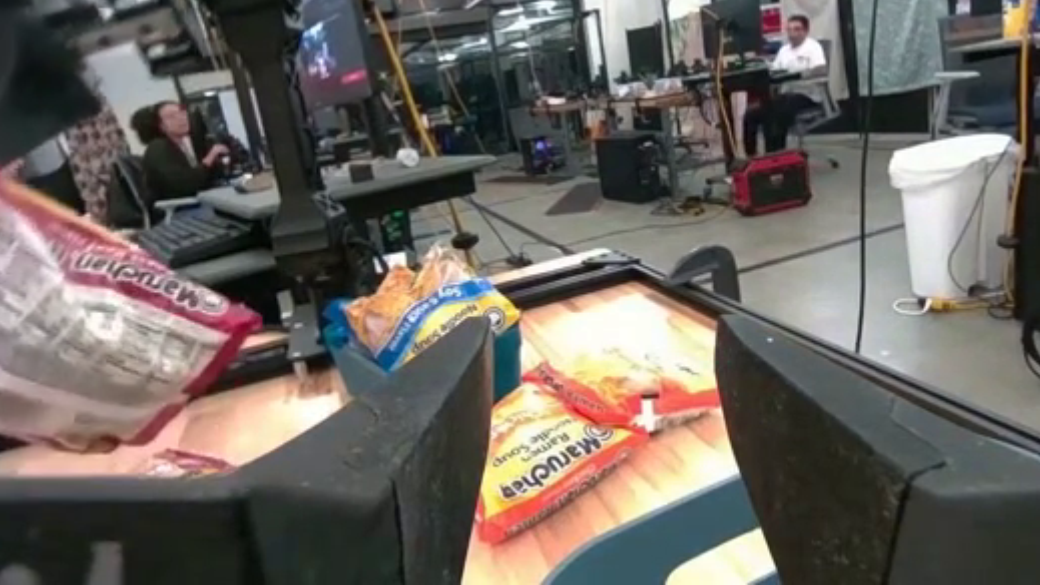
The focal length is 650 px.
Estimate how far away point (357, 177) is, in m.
1.20
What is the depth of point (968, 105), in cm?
353.1
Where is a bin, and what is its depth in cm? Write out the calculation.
Pixel: (948, 173)
Opposite edges: (948, 138), (977, 283)
Apparent size = sqrt((977 - 948)**2 + (283 - 138)**2) = 148 px
True size ~ 59.1 cm
Depth = focal length * true size / apparent size = 650 * 59.1 / 148 = 259.6 cm
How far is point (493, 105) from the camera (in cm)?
562.9
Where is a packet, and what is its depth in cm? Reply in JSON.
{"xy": [552, 451], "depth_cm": 42.2}
